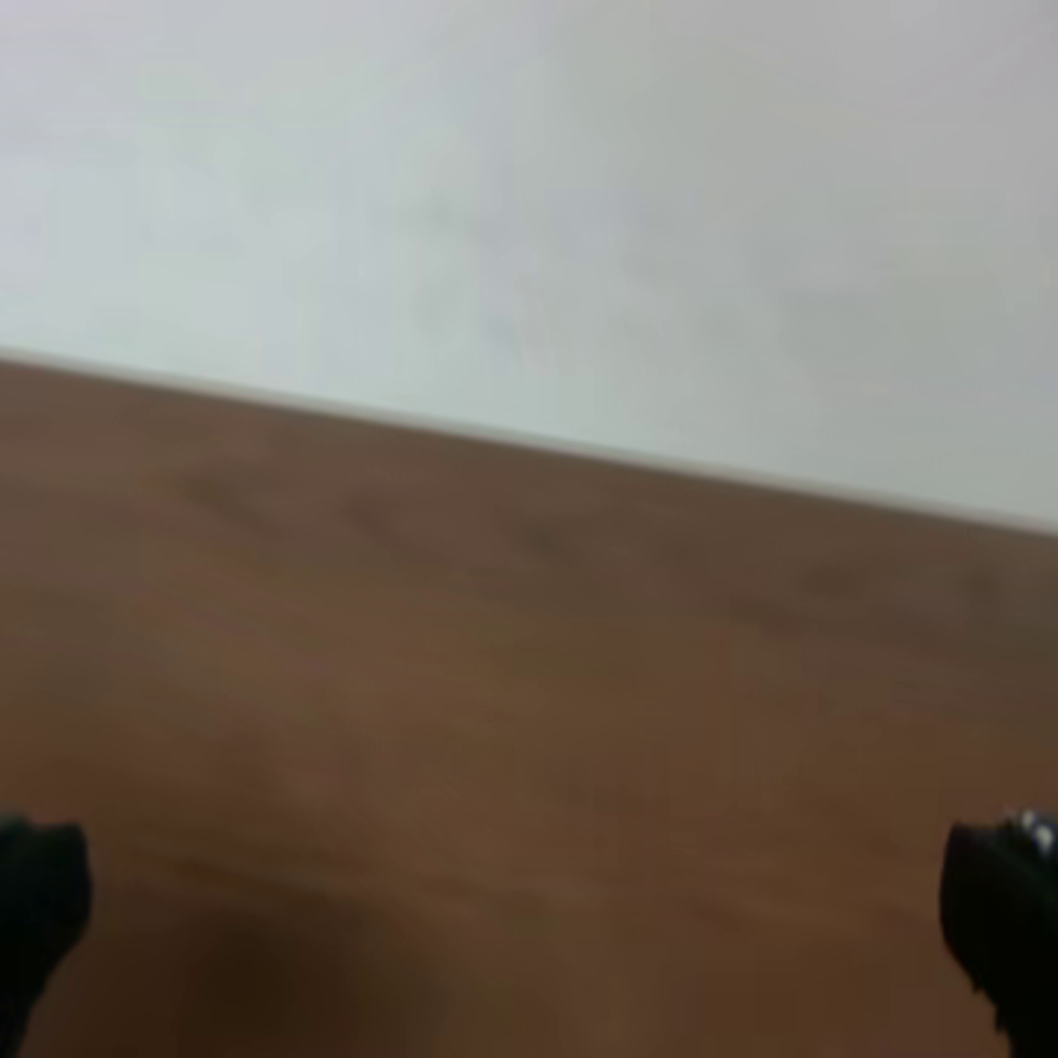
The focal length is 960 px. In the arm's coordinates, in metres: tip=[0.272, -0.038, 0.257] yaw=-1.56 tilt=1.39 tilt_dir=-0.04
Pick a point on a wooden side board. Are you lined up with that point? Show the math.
Wooden side board: at (518, 733)
Spot straight below the gripper: below the picture
Gap right in the picture: about 0.078 m
Gap up in the picture: about 0.264 m
Picture right, in the arm's axes = (cos(yaw), sin(yaw)) = (cos(-1.56), sin(-1.56)) = (0.011, -1.000)
Picture up, in the arm's axes = (-sin(yaw), cos(yaw)) = (1.000, 0.011)
Move = gap right * picture right + gap up * picture up = 0.078 * (0.011, -1.000) + 0.264 * (1.000, 0.011) = (0.265, -0.075) m
Goal = tip + move = (0.272, -0.038) + (0.265, -0.075) = (0.537, -0.113) m
Length of the move = sqrt(0.265^2 + (-0.075)^2) = 0.275 m
Lined up (within 0.02 m)? 0.275 >= 0.02, so no
